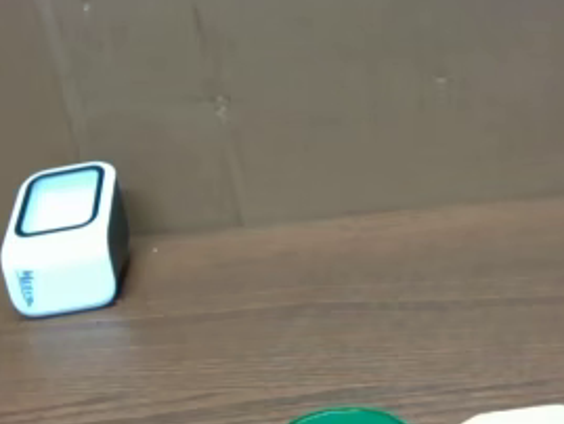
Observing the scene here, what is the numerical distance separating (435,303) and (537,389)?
10.9 centimetres

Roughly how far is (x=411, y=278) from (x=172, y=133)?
0.262m

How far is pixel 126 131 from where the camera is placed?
25.16 inches

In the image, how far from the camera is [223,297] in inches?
21.02

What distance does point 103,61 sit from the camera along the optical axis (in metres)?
0.615

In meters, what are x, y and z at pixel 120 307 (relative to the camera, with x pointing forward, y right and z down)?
(0.548, -0.132, 0.078)

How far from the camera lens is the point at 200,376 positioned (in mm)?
439

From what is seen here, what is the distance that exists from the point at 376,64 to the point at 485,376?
11.32 inches

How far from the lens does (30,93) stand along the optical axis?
640 millimetres

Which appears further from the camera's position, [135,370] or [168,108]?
[168,108]

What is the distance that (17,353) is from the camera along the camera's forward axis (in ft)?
1.656

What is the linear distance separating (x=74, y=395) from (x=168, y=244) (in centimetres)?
22.4

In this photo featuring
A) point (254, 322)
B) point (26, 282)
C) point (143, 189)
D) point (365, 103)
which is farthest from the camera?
point (143, 189)

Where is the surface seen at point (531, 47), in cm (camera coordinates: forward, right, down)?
(55.0, 19.6, -12.9)

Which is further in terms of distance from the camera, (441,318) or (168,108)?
(168,108)

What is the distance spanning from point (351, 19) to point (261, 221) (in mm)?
203

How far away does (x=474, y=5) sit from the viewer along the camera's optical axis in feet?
1.785

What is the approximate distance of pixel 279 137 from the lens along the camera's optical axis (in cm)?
61.7

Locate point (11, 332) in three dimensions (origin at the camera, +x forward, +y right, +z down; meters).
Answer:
(0.538, -0.219, 0.098)

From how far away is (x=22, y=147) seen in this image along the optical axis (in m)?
0.666

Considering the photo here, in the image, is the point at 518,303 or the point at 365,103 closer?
the point at 518,303

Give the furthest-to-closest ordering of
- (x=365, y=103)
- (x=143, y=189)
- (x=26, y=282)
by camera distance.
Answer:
(x=143, y=189)
(x=365, y=103)
(x=26, y=282)

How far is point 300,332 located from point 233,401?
7.8 centimetres
